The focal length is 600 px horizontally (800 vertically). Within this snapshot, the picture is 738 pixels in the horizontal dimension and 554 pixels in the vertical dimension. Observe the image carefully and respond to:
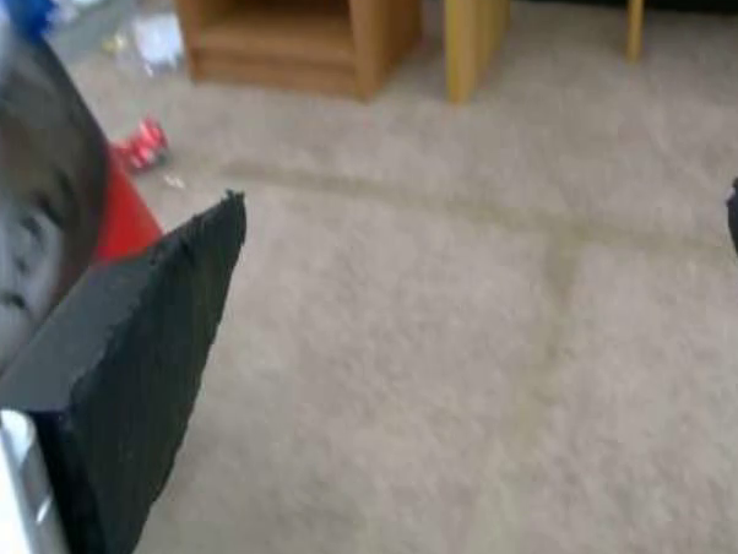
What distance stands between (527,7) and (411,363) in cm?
91.5

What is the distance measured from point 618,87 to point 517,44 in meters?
0.251

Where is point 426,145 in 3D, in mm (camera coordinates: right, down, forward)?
(94, -162, 964)

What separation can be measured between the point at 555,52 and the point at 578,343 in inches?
26.15

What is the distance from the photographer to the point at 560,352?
2.075 ft

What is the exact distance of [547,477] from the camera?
538 mm

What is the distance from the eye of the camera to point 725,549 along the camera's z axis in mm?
467

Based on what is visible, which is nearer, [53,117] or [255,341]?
[53,117]

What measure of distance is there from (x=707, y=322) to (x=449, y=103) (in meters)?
0.559

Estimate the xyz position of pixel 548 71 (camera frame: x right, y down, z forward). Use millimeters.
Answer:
(343, -294, 1095)

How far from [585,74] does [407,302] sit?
58.2 cm

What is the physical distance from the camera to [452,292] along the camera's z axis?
72.2 cm

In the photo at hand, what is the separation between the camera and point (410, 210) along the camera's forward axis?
33.41 inches

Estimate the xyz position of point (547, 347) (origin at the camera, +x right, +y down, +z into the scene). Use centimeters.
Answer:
(19.5, 5.7, 64.1)

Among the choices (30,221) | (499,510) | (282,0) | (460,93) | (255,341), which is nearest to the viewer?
(30,221)

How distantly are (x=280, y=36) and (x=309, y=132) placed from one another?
0.729ft

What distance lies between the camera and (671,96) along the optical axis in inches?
38.02

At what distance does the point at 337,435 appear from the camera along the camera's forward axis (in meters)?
0.609

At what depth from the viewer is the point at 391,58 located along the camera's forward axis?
3.838 feet

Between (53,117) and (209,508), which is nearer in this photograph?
(53,117)

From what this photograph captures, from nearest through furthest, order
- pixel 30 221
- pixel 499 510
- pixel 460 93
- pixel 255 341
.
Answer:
pixel 30 221
pixel 499 510
pixel 255 341
pixel 460 93

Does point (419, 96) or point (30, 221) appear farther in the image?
point (419, 96)

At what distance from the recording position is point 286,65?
1.149 m
